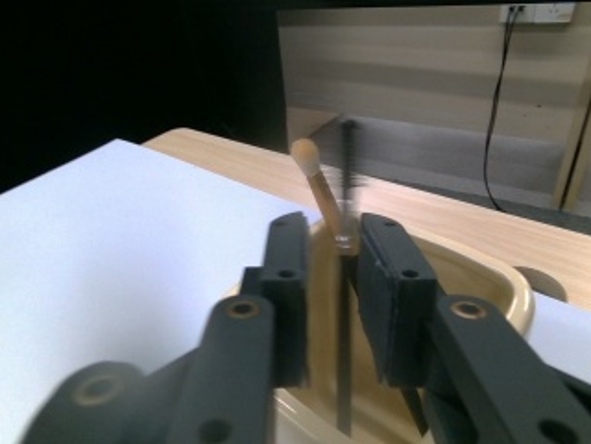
1. From where this photo was taken, how far away is the cream cup at pixel (497, 278)? Roughly is fine.
approx. 13 centimeters
2. Let me check the distance from the spot at pixel (396, 63) to the spot at pixel (277, 78). Roughly is fine.
approx. 43 centimeters
3. Camera distance of the spot at pixel (192, 185)? Roughly is fine.
approx. 43 centimeters
4. Range to the spot at pixel (542, 87)? Roughly is fine.
approx. 115 centimeters
5. Which of the spot at pixel (519, 300) or the spot at pixel (277, 78) is the shorter distance from the camera?
the spot at pixel (519, 300)
